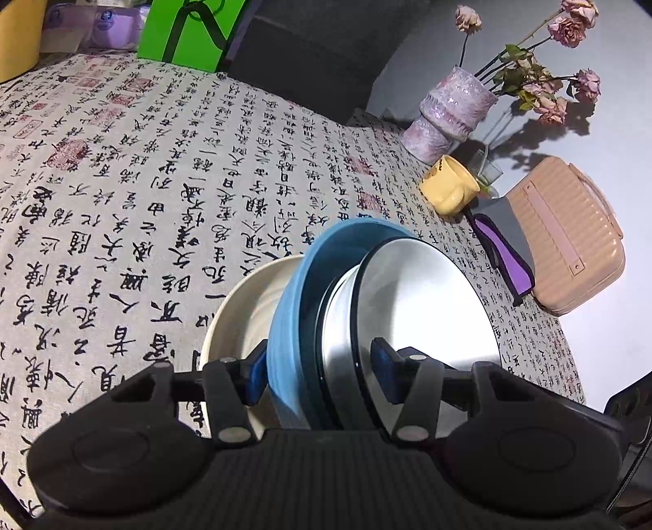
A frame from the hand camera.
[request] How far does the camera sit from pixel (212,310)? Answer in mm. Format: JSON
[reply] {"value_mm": 225}
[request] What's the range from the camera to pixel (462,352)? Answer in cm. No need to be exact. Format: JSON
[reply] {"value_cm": 18}
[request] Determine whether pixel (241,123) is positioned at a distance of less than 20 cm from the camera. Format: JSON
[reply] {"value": false}
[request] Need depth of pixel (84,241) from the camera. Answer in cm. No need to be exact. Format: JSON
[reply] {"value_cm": 20}
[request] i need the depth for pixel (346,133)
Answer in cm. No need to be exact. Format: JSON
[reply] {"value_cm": 56}
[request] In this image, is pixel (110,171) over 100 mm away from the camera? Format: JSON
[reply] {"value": true}
